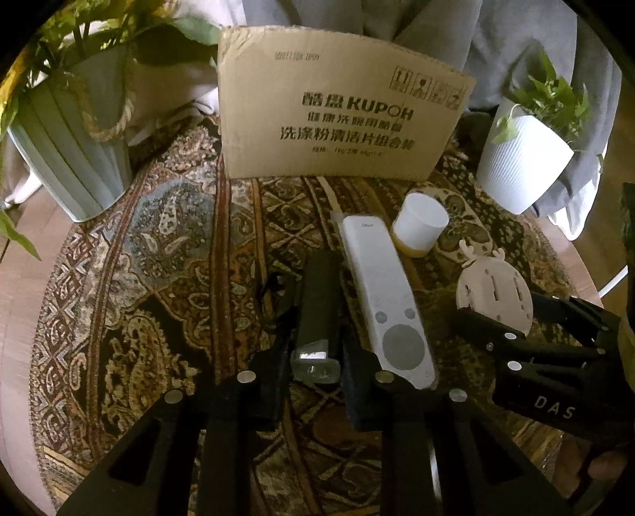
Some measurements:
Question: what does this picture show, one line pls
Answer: A wrist-camera view of a black gripper over a patterned cloth with a remote, a cardboard box and other small objects, plus potted plants nearby.

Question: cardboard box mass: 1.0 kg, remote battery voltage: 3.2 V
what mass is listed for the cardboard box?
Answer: The cardboard box's mass is listed as 1.0 kg.

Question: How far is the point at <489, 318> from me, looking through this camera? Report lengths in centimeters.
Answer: The depth is 11.2 cm.

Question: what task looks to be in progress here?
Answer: The gripper seems to be picking up or placing a dark cylindrical object among small items on a patterned cloth.

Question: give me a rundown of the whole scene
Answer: A black gripper reaches over a patterned cloth holding several small items, including a white remote, a small white container and a dark cylinder. A cardboard box with Chinese text stands at the back, with a potted plant on either side. Grey fabric is visible behind it all.

